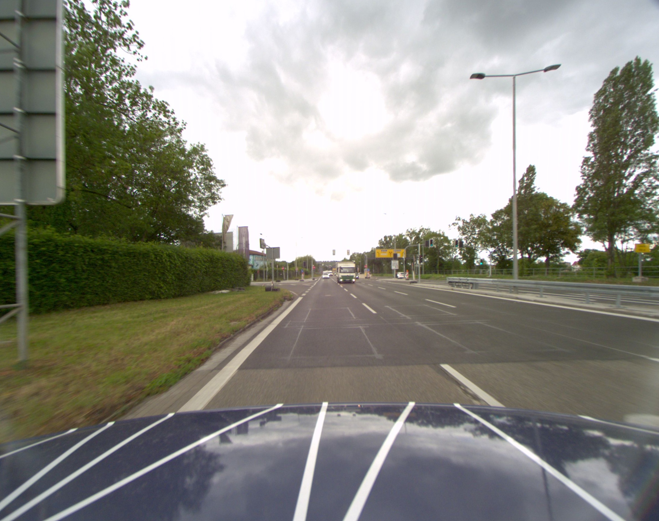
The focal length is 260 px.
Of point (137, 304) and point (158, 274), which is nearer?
point (137, 304)

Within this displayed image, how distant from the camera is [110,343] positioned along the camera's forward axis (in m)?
5.43

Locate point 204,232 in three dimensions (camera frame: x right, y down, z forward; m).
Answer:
(-14.70, -3.19, 30.07)

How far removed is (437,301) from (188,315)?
1140 cm

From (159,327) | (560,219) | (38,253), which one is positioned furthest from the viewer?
(560,219)

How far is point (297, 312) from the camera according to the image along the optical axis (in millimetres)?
11022

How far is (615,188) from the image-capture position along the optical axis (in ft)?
78.8

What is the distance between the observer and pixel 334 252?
57848 millimetres

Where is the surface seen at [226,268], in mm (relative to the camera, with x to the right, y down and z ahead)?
(-8253, 634, 20407)

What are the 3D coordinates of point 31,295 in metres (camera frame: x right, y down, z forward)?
(-9.10, 1.08, 7.66)

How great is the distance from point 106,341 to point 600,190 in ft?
123

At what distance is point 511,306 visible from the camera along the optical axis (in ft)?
35.3

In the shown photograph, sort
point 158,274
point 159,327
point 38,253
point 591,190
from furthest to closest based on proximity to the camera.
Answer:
point 591,190 > point 158,274 > point 38,253 > point 159,327

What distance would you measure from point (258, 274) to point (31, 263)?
52.4 m

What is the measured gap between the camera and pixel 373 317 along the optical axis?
9.20 meters

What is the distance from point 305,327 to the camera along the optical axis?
25.7 feet

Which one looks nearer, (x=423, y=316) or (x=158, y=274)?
(x=423, y=316)

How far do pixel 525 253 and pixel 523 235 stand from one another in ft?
43.2

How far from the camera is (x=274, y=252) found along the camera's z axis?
1963 centimetres

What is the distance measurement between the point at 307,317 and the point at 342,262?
29503 mm

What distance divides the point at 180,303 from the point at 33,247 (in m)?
5.93

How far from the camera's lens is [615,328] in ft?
21.7
